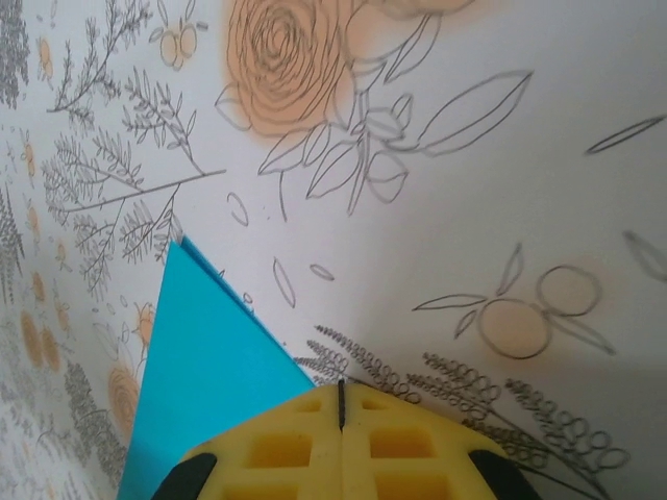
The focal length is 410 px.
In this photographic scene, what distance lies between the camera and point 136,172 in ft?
0.474

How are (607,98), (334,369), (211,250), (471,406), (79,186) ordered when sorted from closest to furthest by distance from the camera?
(607,98) < (471,406) < (334,369) < (211,250) < (79,186)

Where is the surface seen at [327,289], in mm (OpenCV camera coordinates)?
(-2, 9, 95)

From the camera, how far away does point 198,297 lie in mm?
129

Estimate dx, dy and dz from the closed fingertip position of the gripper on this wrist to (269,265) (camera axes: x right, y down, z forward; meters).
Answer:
(-0.019, -0.032, 0.013)

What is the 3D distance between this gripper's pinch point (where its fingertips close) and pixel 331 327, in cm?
1.8

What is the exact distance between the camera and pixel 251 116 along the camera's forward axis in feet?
0.334

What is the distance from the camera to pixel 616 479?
0.205 feet

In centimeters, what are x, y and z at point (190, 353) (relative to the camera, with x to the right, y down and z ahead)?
(-5.0, 3.6, 13.9)

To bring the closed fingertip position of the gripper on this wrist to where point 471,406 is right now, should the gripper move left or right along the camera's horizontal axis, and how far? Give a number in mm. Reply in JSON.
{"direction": "right", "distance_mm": 24}

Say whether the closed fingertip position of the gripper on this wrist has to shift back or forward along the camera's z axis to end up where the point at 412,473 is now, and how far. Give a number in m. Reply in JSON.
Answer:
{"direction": "back", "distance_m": 0.036}

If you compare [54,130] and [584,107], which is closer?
[584,107]

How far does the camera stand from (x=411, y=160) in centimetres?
7.6

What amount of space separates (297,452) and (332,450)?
1.1cm

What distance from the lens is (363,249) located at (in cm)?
8.7

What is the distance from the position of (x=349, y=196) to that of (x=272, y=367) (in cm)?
5.4

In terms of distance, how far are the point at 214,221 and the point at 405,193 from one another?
64mm

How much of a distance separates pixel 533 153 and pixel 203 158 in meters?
0.089

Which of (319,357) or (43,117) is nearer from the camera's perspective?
(319,357)

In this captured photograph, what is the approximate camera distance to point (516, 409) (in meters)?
0.071

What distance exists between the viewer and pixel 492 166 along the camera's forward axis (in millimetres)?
67

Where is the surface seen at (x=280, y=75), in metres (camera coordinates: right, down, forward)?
(-0.013, -0.040, 0.094)

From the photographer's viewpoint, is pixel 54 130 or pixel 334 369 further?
pixel 54 130

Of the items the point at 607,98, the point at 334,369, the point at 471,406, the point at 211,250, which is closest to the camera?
the point at 607,98

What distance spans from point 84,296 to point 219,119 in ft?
0.456

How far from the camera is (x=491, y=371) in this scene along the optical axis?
0.239ft

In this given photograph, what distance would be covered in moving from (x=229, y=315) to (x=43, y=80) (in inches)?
6.25
